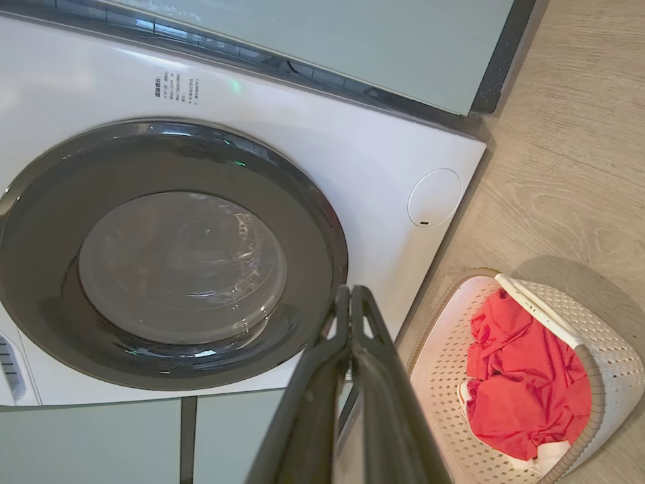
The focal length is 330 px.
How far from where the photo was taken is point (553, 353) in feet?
1.251

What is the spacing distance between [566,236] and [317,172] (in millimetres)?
369

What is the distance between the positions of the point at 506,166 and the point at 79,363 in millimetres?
762

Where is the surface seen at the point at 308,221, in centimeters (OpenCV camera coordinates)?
(-2.2, -3.1, 49.6)

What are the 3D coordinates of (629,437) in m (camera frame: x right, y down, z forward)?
(0.353, 0.226, 0.342)

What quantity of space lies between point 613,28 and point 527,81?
133 millimetres

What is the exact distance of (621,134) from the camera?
382 mm

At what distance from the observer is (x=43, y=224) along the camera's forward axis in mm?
422

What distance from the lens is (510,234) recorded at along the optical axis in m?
0.528

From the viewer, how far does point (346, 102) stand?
1.503 feet

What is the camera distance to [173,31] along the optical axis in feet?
1.290

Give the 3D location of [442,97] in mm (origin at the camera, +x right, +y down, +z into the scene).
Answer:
(186, -225, 499)

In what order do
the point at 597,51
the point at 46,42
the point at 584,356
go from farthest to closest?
1. the point at 597,51
2. the point at 46,42
3. the point at 584,356

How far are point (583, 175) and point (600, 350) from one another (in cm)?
25.8

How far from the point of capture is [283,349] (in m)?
0.633

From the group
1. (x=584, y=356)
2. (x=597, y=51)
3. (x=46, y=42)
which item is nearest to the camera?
(x=584, y=356)

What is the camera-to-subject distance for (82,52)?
1.199 ft

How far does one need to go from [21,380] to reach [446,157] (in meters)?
0.796

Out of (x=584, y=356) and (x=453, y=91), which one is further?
(x=453, y=91)

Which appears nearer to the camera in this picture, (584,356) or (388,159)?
(584,356)

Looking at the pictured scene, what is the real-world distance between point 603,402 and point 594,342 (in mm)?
65

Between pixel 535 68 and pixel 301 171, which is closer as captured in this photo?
pixel 301 171

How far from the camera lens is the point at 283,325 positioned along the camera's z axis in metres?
0.614
